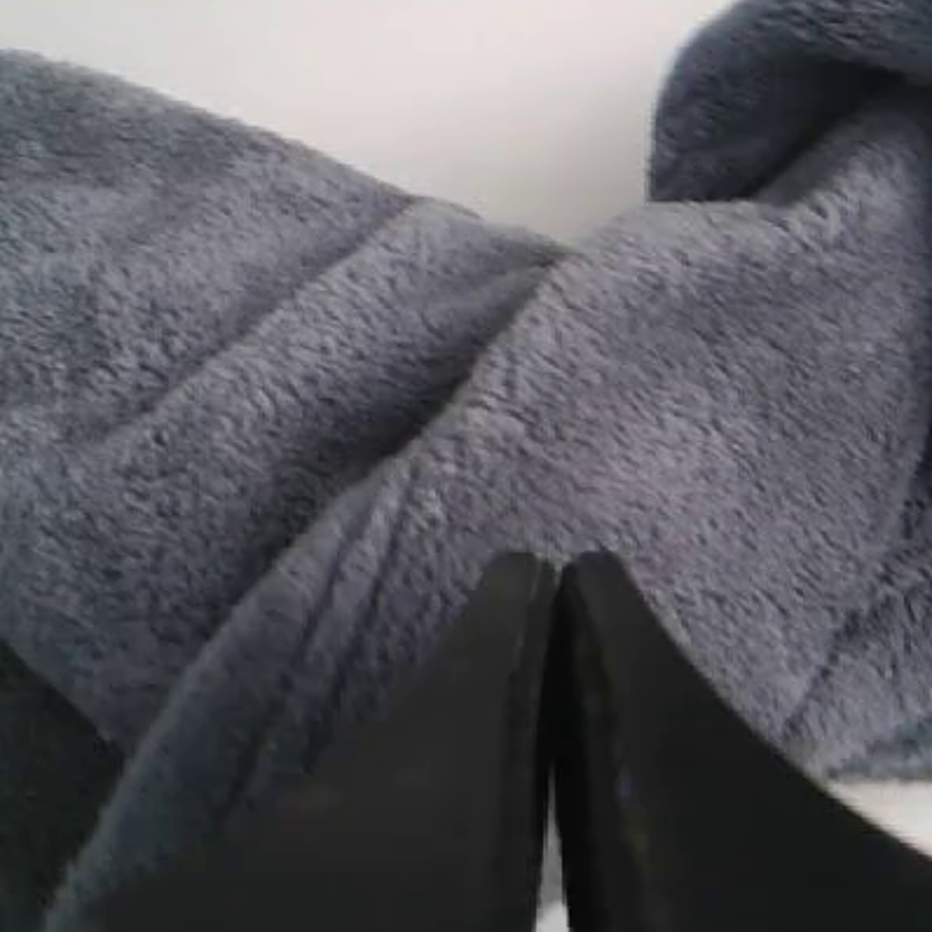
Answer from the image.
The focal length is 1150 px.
<question>how much sideways and how much vertical for the gripper to target the towel at (914,392)
Report lengths in millimeters.</question>
<answer>right by 57 mm, up by 8 mm</answer>
<question>distance camera the towel at (914,392)
Report lengths in millimeters.</question>
<answer>180 mm</answer>
